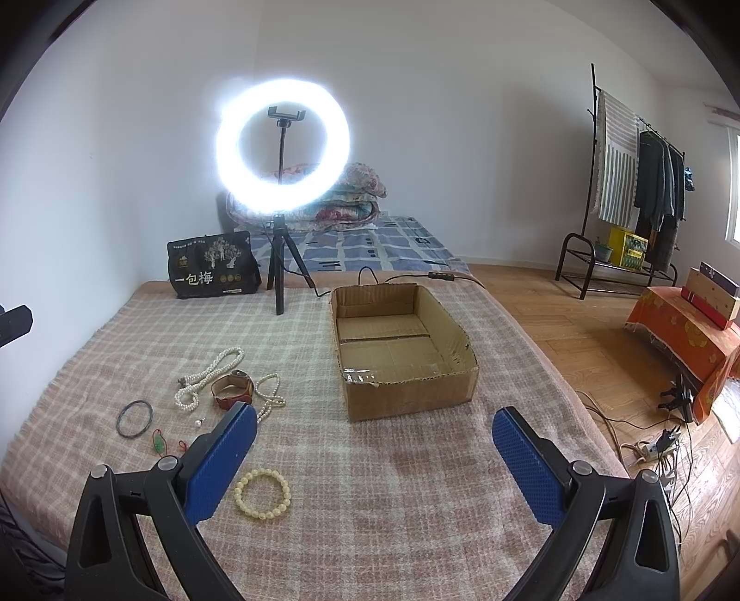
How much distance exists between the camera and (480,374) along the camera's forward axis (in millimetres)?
401

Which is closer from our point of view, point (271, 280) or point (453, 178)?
point (271, 280)

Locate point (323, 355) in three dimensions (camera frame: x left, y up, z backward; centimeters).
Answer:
(7.6, -5.3, -43.8)

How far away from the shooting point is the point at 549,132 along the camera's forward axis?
1.393 meters

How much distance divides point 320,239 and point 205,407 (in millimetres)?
920

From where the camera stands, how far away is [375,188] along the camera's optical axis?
116.0 cm

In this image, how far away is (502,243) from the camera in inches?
72.43

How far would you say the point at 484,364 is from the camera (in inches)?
16.64

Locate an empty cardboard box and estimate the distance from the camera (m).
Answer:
[403,352], 0.444 m

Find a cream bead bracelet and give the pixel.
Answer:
(262, 491)

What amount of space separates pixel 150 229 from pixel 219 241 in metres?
0.367

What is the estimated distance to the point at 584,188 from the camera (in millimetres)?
1593

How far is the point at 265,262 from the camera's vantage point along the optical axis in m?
0.848

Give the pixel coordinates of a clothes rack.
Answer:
[638,185]

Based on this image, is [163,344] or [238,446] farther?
[163,344]

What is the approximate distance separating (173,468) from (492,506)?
28.0 cm

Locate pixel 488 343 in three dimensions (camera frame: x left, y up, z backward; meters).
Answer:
(-0.202, -0.039, -0.468)

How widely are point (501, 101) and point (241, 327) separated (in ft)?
6.516

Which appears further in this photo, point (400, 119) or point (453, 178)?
point (453, 178)

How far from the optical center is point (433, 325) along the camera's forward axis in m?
0.476
